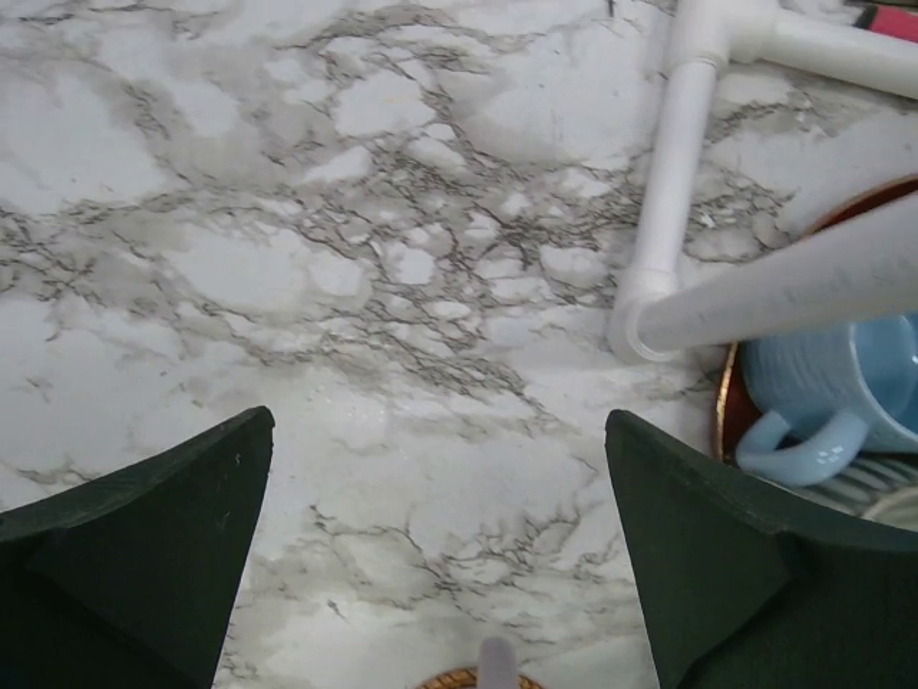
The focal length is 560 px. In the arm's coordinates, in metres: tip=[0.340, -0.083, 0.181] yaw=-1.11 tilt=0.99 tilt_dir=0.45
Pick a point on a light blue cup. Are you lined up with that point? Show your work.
Light blue cup: pixel (834, 388)
Spot straight below the gripper: (446, 418)
Offset right in the picture ~ 0.170 m
Offset up in the picture ~ 0.013 m
Picture right, in the arm's axes = (cos(yaw), sin(yaw)) = (cos(-1.11), sin(-1.11)) = (0.445, -0.896)
Picture up, in the arm's axes = (-sin(yaw), cos(yaw)) = (0.896, 0.445)
Move = offset right * picture right + offset up * picture up = 0.170 * (0.445, -0.896) + 0.013 * (0.896, 0.445) = (0.087, -0.147) m
Target = tip + move = (0.340, -0.083) + (0.087, -0.147) = (0.427, -0.230) m
Distance to move = sqrt(0.087**2 + (-0.147)**2) = 0.171 m
Lined up (within 0.02 m)? 0.171 >= 0.02, so no
